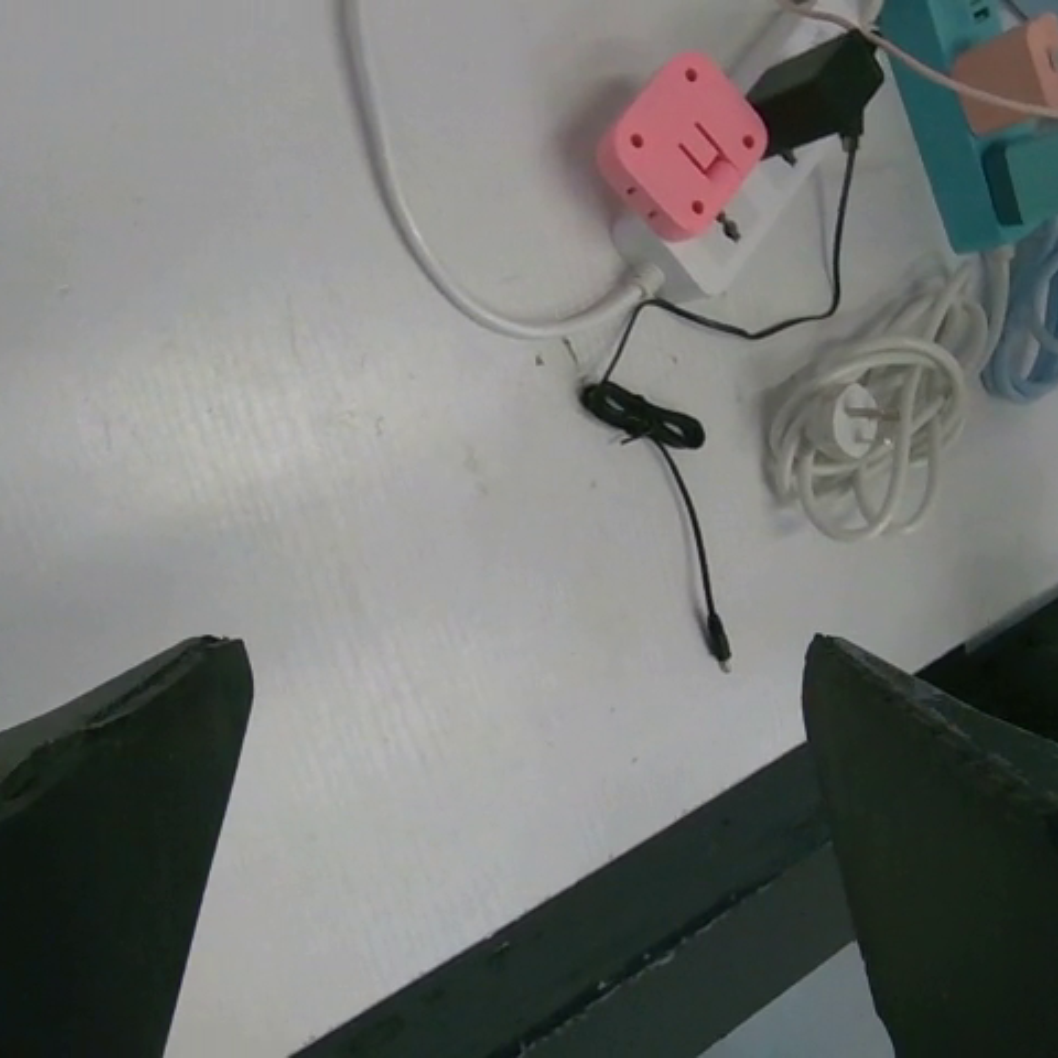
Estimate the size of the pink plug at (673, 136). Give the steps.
True span ≈ 5.4 cm
Edge pixels: (637, 100), (732, 195)
Apparent span = √((732 - 637)² + (195 - 100)²) = 134 px
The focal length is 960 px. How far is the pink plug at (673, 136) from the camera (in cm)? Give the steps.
Depth = focal length × true span / apparent span = 960 × 5.4 / 134 = 38.7 cm
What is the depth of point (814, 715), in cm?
14.2
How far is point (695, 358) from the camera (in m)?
0.450
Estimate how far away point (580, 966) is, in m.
0.443
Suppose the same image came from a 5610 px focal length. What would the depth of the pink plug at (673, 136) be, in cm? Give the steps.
Depth = focal length × true span / apparent span = 5610 × 5.4 / 134 = 226.1 cm
